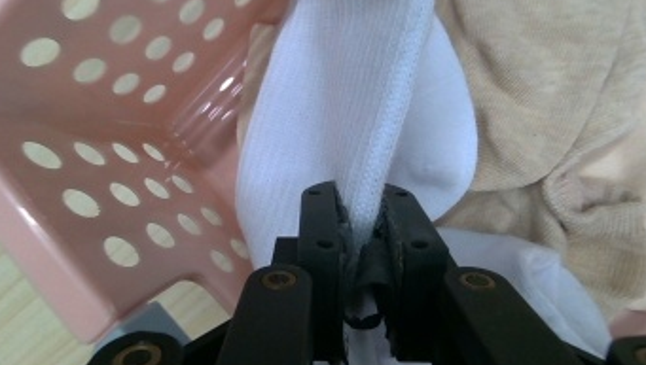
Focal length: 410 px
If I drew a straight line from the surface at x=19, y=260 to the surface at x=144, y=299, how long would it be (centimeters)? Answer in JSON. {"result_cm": 2.6}
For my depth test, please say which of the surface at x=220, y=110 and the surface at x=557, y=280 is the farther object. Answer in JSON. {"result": "surface at x=220, y=110"}
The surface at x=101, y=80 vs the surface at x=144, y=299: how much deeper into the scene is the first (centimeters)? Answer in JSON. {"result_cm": 2.8}
